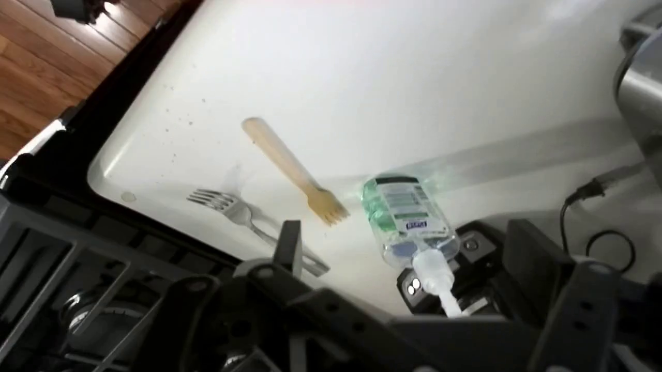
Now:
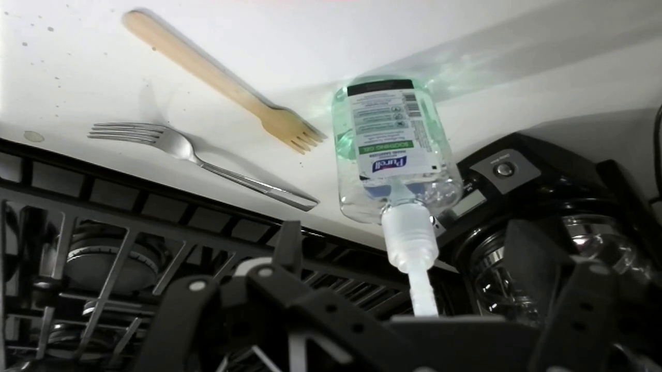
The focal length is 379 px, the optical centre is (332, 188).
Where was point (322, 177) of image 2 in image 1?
[337, 247]
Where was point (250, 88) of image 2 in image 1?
[308, 174]
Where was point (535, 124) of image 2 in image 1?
[487, 215]
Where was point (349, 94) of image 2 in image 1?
[378, 183]
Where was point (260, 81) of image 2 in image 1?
[316, 170]
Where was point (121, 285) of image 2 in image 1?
[128, 350]
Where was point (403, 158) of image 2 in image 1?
[424, 222]
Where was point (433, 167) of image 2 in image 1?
[444, 228]
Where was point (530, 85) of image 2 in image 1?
[485, 188]
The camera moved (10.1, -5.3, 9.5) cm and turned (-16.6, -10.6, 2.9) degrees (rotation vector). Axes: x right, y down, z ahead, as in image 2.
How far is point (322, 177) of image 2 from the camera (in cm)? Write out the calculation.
Same point in image 1: (337, 247)
Lens distortion: small
Corrected for the turn = (337, 247) rotated by (16.6, 10.6, -2.9) degrees = (409, 134)
Disparity in x = 409 − 322 = 87 px
Pixels from centre = 409 − 332 = 77 px
Depth = (focal length × move right − pixels from centre × move ahead) / disparity = (379 × 10.1 − 77 × 9.5) / 87 = (3827.9 − 731.5) / 87 = 3096.4 / 87 = 35.6 cm
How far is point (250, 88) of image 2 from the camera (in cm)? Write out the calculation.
Same point in image 1: (308, 174)
Lens distortion: small
Corrected for the turn = (308, 174) rotated by (16.6, 10.6, -2.9) degrees = (376, 58)
Disparity in x = 376 − 250 = 126 px
Pixels from centre = 376 − 332 = 44 px
Depth = (focal length × move right − pixels from centre × move ahead) / disparity = (379 × 10.1 − 44 × 9.5) / 126 = (3827.9 − 418) / 126 = 3409.9 / 126 = 27.1 cm
